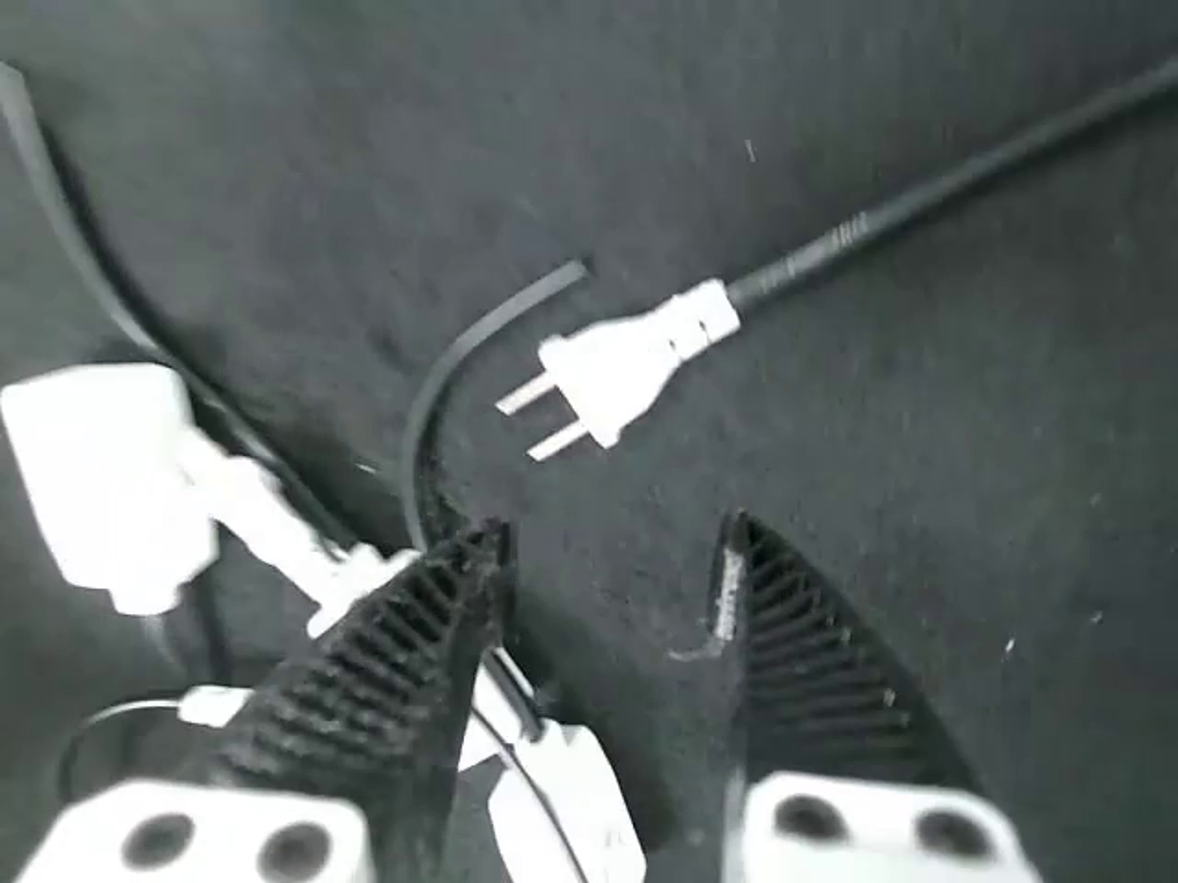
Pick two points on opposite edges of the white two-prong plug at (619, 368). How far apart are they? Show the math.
Actual span ≈ 2.2 cm
Edges: (603, 323), (637, 416)
Span in the image = √((637 - 603)² + (416 - 323)²) = 99 px
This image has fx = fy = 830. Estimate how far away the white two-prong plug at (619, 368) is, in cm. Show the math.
Depth = focal length × actual span / span in the image = 830 × 2.2 / 99 = 18.4 cm
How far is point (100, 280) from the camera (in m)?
0.19
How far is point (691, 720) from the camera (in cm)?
21.0
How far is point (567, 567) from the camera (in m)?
0.20
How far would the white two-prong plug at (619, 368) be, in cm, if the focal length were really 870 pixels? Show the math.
Depth = focal length × actual span / span in the image = 870 × 2.2 / 99 = 19.3 cm
